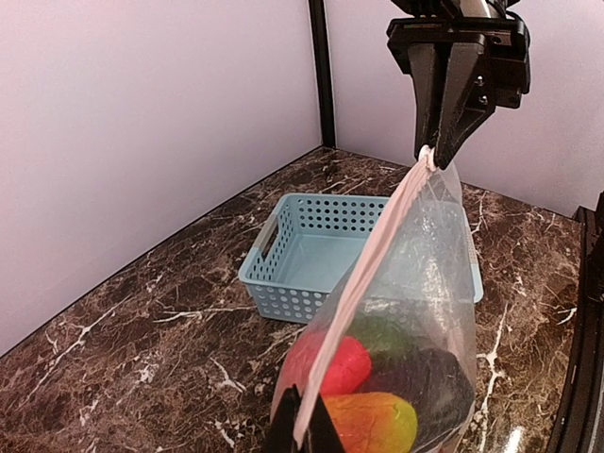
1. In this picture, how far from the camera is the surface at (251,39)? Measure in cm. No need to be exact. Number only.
65
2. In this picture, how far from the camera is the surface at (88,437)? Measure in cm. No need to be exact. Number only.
29
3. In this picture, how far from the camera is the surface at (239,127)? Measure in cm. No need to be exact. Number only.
71
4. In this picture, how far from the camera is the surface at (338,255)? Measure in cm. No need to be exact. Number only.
52
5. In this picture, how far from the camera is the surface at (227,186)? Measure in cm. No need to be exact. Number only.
74
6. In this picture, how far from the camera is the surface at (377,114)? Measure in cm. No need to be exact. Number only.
82
